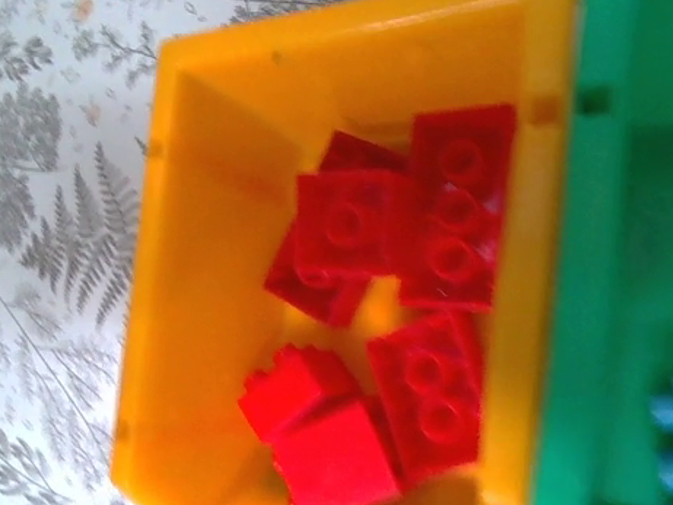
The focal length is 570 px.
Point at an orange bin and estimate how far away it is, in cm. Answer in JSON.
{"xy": [253, 98], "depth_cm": 18.5}
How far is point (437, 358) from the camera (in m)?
0.180
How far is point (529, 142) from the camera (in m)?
0.120
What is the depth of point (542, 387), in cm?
11.6
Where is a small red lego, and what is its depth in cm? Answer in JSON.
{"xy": [329, 297], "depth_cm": 20.3}
